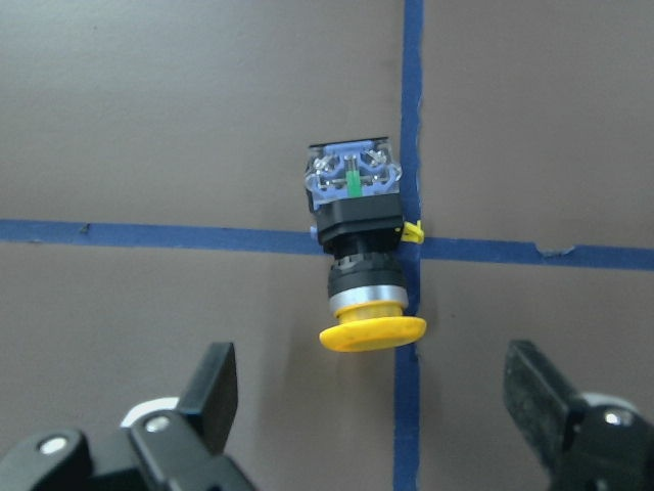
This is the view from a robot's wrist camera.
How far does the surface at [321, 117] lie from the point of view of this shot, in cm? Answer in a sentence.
The surface at [321, 117] appears at a camera distance of 22.1 cm.
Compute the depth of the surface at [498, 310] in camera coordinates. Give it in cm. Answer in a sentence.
Along the camera's viewing axis, the surface at [498, 310] is 19.4 cm out.
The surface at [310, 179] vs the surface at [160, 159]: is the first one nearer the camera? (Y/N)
Y
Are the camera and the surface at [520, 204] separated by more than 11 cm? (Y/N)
Y
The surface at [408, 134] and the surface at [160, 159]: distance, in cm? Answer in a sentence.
A string stretched from the surface at [408, 134] to the surface at [160, 159] would measure 11.2 cm.
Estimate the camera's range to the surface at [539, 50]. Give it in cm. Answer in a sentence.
From the viewpoint of this photo, the surface at [539, 50] is 23.2 cm away.
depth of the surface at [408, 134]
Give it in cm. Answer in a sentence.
The surface at [408, 134] appears at a camera distance of 21.8 cm.
